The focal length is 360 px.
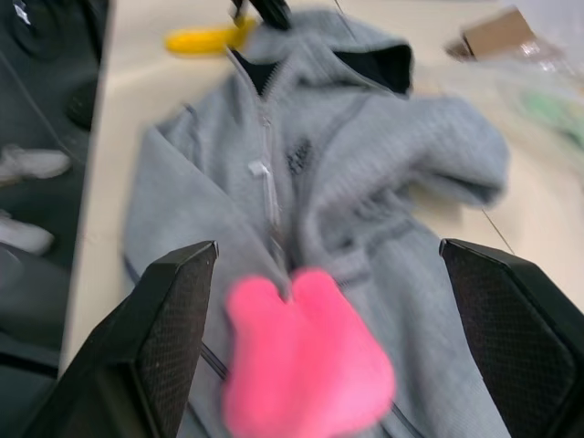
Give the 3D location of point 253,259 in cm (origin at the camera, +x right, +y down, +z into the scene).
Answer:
(-2.0, 2.3, 20.6)

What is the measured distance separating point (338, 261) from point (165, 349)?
0.168 metres

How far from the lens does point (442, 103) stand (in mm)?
253

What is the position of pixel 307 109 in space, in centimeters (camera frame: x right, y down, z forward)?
(1.7, -9.4, 30.8)

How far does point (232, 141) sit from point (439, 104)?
160 mm

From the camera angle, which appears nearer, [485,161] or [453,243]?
[453,243]

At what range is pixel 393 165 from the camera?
24.7 centimetres

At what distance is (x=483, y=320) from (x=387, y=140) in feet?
0.616

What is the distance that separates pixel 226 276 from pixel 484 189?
204mm

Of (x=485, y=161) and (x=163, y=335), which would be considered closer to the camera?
(x=163, y=335)

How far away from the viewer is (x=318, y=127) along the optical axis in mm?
290

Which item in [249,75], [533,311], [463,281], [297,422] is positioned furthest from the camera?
[249,75]

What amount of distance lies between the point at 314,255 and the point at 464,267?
0.138 meters

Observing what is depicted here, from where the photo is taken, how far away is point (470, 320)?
87mm

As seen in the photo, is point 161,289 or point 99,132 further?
point 99,132

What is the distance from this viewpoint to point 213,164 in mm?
286

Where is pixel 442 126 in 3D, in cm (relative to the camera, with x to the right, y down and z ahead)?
(10.5, -6.3, 24.6)

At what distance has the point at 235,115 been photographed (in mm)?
317

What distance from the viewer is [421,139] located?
246 millimetres

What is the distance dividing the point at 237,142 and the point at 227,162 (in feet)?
0.069

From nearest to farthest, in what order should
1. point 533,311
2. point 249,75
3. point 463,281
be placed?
point 533,311 → point 463,281 → point 249,75

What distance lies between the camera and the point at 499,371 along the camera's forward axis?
74 millimetres

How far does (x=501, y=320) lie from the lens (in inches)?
2.89
